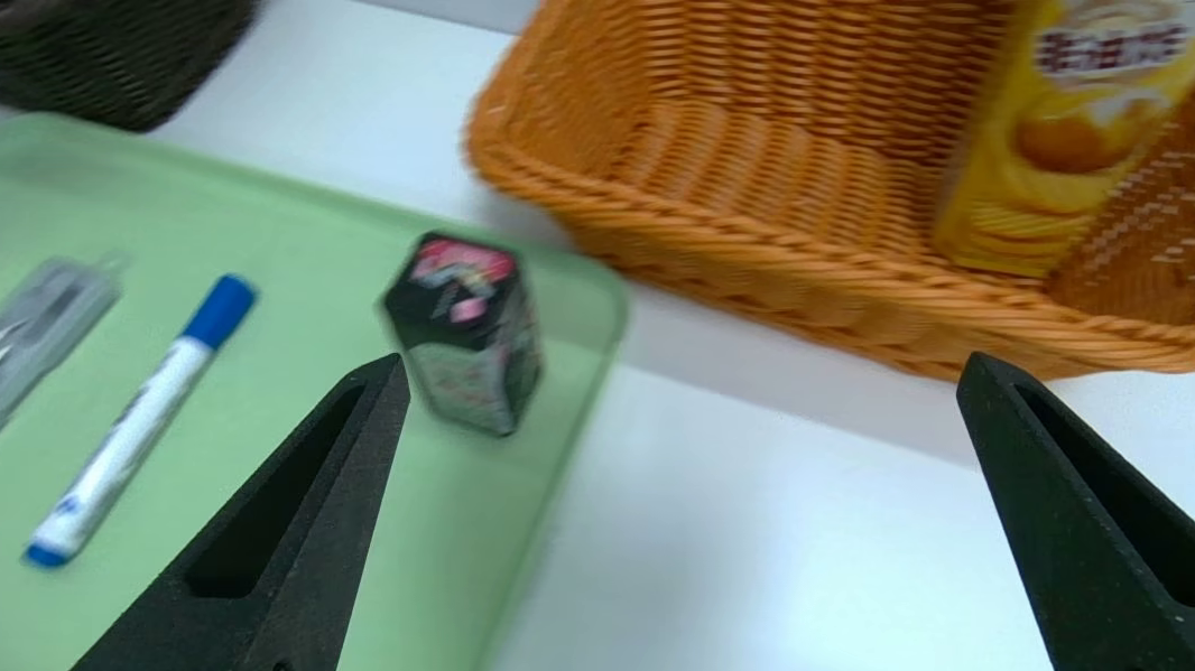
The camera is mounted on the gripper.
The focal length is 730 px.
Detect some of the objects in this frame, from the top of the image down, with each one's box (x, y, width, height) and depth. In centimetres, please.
small black box: [383, 233, 160, 203]; 25.0 cm
blue and white marker: [25, 274, 231, 294]; 28.4 cm

